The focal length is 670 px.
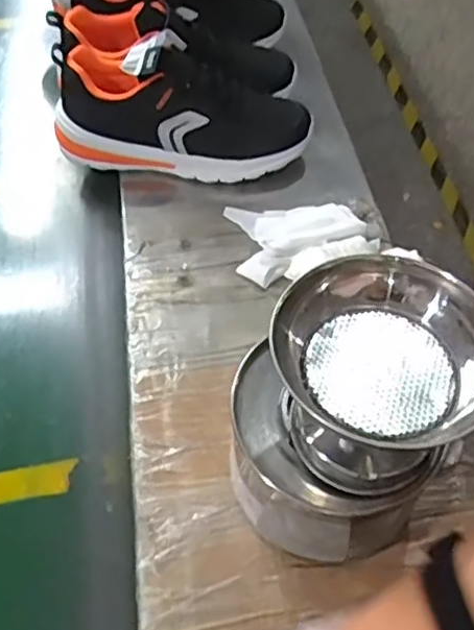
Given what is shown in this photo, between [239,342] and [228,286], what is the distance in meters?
0.066

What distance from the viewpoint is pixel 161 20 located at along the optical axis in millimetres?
725

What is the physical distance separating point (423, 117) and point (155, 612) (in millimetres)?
2024

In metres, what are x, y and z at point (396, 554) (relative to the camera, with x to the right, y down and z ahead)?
(0.116, 0.174, 0.492)

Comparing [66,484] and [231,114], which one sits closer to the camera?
[66,484]

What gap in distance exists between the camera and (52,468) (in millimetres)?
557

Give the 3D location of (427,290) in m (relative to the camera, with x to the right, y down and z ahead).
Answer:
(0.113, -0.015, 0.393)

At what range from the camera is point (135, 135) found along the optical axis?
2.316 feet

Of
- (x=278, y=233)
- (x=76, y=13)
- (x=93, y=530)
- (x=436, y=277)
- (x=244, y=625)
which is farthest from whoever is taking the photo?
(x=76, y=13)

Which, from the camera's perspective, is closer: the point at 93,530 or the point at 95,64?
the point at 93,530

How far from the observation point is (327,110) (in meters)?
0.807

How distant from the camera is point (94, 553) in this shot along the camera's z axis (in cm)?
52.5

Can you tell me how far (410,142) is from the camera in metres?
2.105

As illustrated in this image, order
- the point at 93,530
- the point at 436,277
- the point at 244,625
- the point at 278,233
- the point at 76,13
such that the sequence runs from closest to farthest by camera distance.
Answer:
1. the point at 436,277
2. the point at 244,625
3. the point at 93,530
4. the point at 278,233
5. the point at 76,13

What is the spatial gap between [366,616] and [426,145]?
6.868ft

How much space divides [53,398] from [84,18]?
0.444m

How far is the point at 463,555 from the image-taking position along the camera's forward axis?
33.1 cm

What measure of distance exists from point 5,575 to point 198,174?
0.427 meters

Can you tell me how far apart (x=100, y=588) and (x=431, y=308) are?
32.2 centimetres

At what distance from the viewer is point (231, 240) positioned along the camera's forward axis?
2.255 feet

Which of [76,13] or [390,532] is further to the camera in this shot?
[76,13]

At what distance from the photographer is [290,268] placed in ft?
2.043

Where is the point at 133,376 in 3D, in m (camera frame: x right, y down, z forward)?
(-0.089, 0.052, 0.583)
